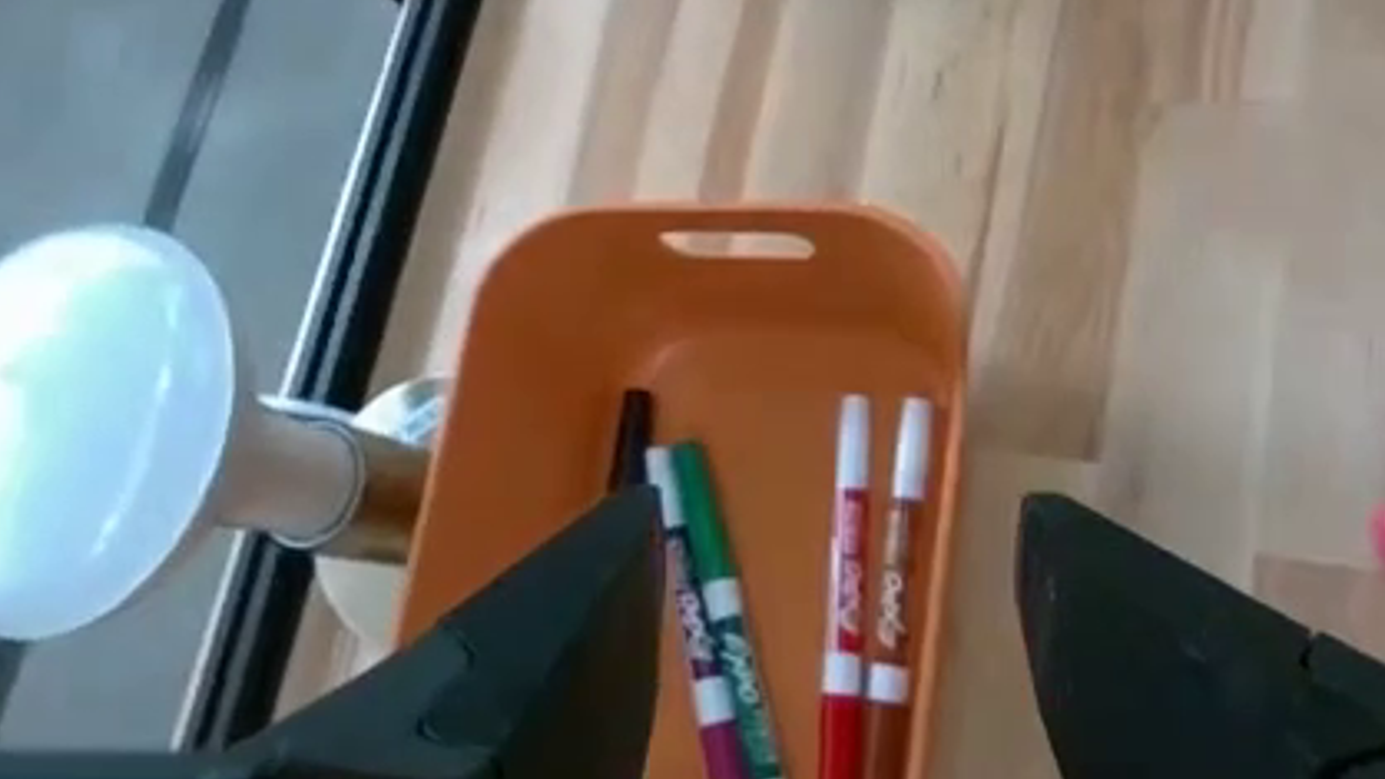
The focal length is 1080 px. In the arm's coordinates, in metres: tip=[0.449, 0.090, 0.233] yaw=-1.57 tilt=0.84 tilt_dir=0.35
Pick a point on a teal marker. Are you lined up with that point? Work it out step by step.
Teal marker: pixel (694, 472)
Spot straight below the gripper: (1087, 736)
Offset right in the image ≈ -0.111 m
Offset up in the image ≈ 0.083 m
Image right, in the arm's axes = (cos(yaw), sin(yaw)) = (cos(-1.57), sin(-1.57)) = (0.001, -1.000)
Image up, in the arm's axes = (-sin(yaw), cos(yaw)) = (1.000, 0.001)
Move = offset right * image right + offset up * image up = -0.111 * (0.001, -1.000) + 0.083 * (1.000, 0.001) = (0.083, 0.111) m
New position = tip + move = (0.449, 0.090) + (0.083, 0.111) = (0.532, 0.201) m
Length of the move = sqrt(0.083^2 + 0.111^2) = 0.139 m
Lined up (within 0.02 m)? 0.139 >= 0.02, so no
